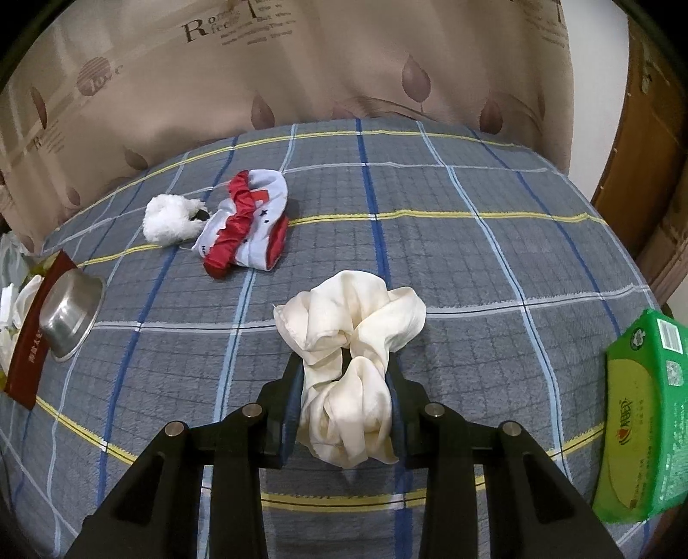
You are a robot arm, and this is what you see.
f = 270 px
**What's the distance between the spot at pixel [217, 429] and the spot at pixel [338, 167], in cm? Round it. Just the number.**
30

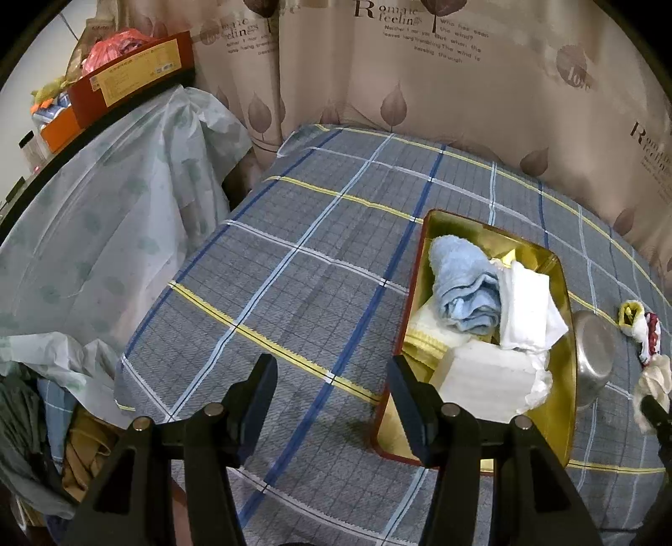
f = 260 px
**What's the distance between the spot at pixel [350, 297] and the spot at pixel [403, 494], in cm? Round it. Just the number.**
19

